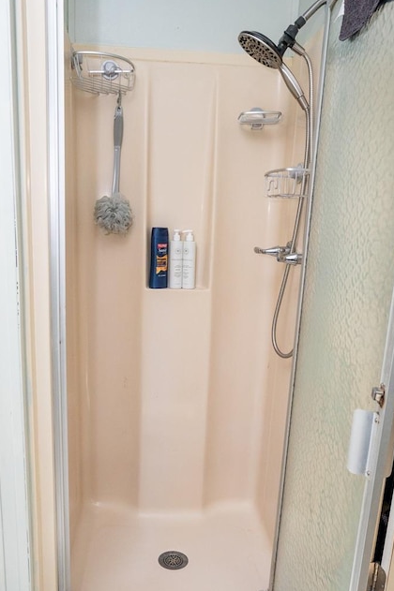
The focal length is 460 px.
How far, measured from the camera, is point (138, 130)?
69.5 inches

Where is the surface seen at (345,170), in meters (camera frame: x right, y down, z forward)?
(0.34, -0.28, 1.08)

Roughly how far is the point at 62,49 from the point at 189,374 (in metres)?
1.23

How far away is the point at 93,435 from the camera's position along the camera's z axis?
6.20ft

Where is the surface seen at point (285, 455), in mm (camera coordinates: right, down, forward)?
(274, 501, 1394)

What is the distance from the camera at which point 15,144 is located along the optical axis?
3.39 ft

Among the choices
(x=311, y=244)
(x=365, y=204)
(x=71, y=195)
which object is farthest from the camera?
(x=71, y=195)

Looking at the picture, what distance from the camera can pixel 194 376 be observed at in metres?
1.89

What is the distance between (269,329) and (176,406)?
20.0 inches

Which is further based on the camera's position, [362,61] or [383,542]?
[383,542]

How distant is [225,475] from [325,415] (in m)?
1.06

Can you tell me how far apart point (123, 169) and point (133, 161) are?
0.16ft

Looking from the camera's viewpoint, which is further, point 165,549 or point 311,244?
point 165,549

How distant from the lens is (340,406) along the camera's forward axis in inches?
38.8

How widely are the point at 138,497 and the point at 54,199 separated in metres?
1.37

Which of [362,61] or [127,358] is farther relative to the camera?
[127,358]

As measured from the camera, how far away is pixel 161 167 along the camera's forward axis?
71.1 inches

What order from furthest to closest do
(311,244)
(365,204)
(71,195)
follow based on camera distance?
(71,195) → (311,244) → (365,204)

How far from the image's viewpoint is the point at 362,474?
797mm

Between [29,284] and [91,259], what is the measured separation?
0.70 meters

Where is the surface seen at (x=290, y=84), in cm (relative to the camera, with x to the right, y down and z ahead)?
(29, -67, 153)

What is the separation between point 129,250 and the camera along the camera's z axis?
182 centimetres

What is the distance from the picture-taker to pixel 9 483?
1.11 m
